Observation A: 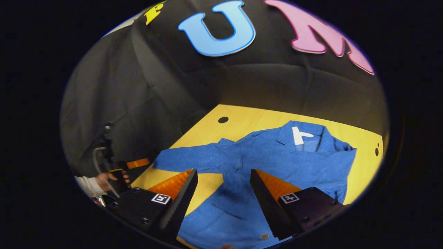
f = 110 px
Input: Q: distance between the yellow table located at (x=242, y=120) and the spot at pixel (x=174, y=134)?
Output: Around 27.8 inches
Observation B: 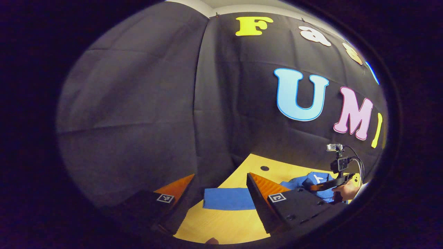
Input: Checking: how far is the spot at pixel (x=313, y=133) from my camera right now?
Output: Around 18.4 inches
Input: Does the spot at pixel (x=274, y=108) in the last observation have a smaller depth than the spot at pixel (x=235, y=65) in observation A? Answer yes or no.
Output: No
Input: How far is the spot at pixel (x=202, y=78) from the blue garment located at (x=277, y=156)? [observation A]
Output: Around 21.0 inches
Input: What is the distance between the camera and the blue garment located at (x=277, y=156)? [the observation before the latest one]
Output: Around 11.8 inches
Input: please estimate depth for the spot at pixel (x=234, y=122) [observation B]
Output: Around 28.5 inches
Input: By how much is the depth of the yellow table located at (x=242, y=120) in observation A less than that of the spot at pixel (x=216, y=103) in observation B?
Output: 7.0 inches
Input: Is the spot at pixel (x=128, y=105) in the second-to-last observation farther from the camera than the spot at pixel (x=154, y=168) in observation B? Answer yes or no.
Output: Yes
